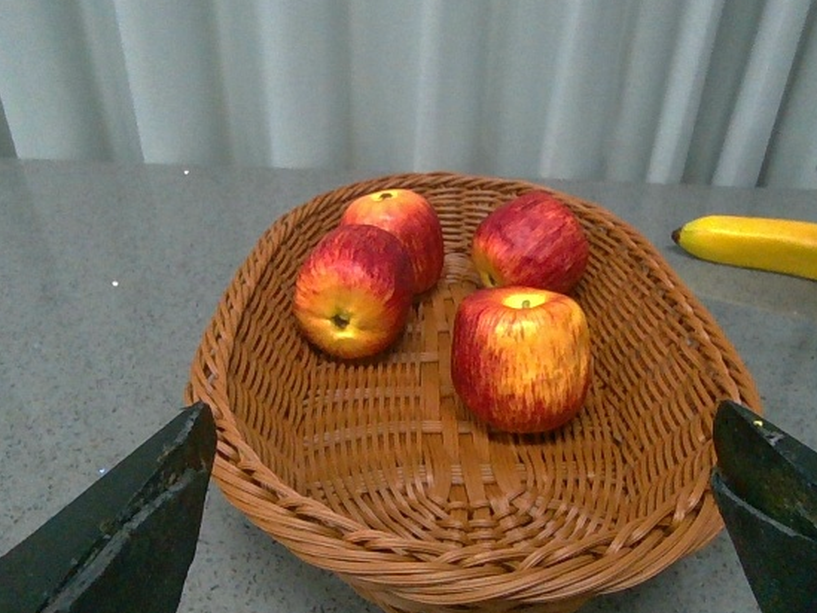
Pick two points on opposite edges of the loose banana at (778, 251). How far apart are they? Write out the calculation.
Actual span ≈ 4.3 cm
Opposite edges: (774, 271), (786, 219)
Span in pixels = √((786 - 774)² + (271 - 219)²) = 53 px
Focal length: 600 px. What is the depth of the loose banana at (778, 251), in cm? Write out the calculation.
Depth = focal length · actual span / span in pixels = 600 · 4.3 / 53 = 48.7 cm
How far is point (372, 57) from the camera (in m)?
0.642
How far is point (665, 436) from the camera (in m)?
0.259
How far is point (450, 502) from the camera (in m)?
0.257
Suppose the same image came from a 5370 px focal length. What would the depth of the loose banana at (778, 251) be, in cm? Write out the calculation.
Depth = focal length · actual span / span in pixels = 5370 · 4.3 / 53 = 435.7 cm
